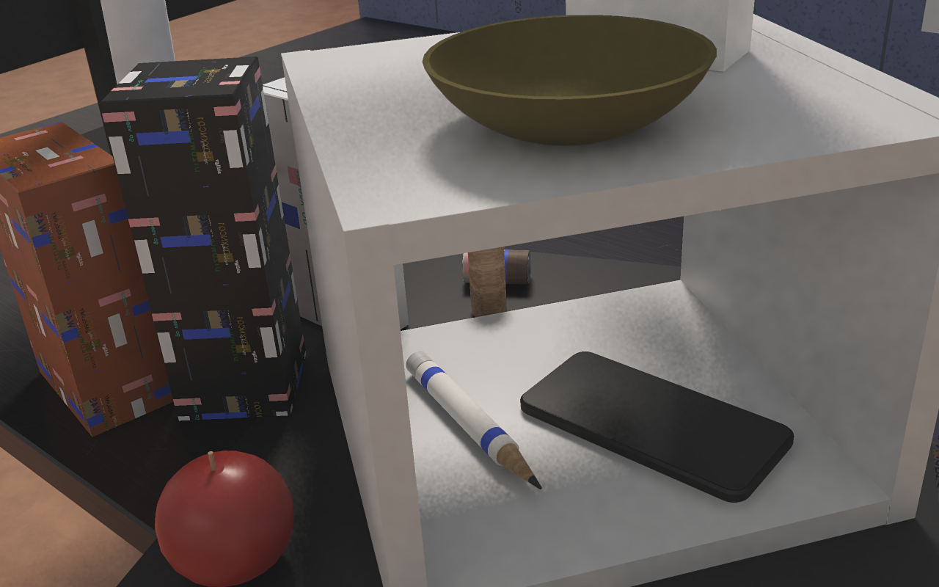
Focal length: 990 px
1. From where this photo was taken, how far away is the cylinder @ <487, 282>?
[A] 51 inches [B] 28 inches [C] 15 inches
B
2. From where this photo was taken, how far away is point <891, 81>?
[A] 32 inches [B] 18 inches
B
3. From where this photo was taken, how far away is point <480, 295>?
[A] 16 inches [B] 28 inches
B
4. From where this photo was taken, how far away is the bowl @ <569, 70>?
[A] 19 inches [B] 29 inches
A
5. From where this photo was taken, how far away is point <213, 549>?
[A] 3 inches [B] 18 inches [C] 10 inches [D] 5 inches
B
